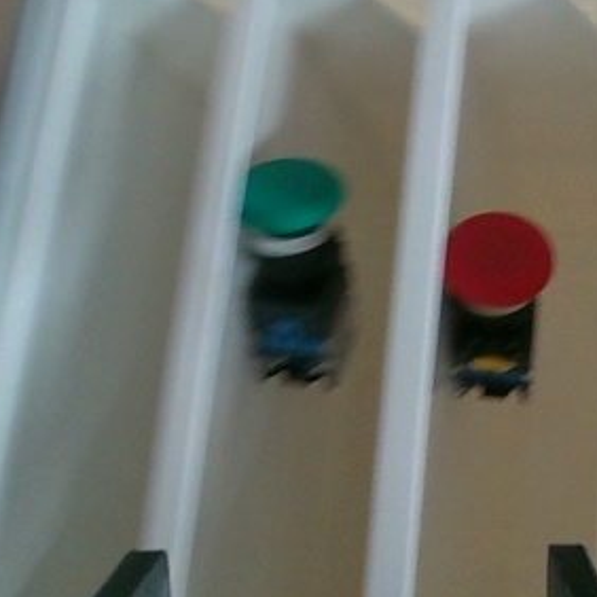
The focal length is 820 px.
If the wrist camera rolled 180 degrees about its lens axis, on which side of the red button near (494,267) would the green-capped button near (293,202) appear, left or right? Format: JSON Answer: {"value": "right"}
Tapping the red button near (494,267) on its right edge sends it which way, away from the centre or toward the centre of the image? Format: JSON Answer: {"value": "toward the centre"}
